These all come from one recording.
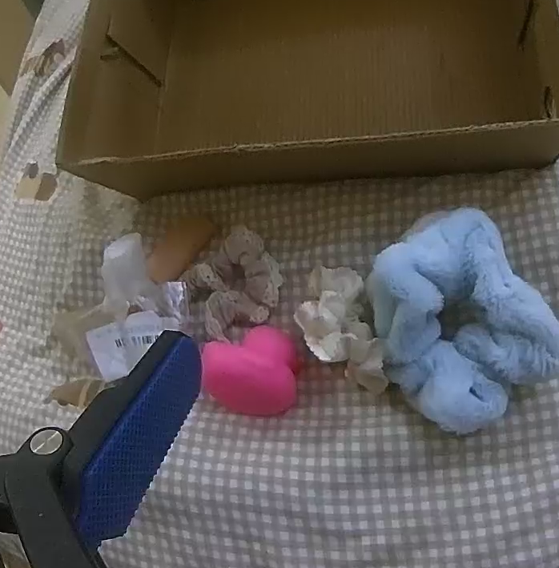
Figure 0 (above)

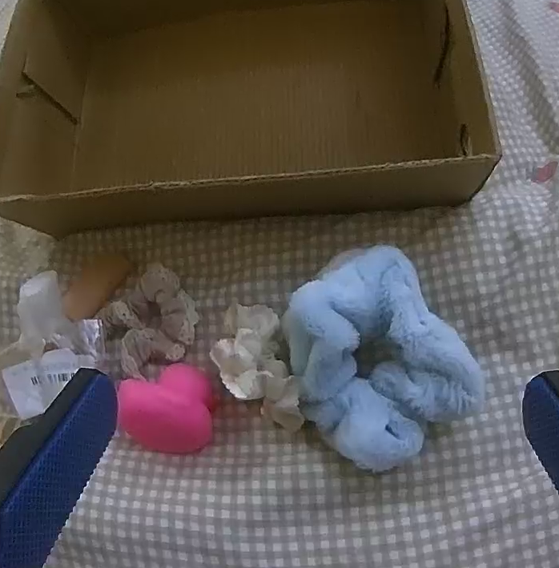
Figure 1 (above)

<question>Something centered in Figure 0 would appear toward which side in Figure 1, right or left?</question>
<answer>left</answer>
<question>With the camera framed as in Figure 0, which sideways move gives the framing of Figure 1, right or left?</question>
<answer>right</answer>
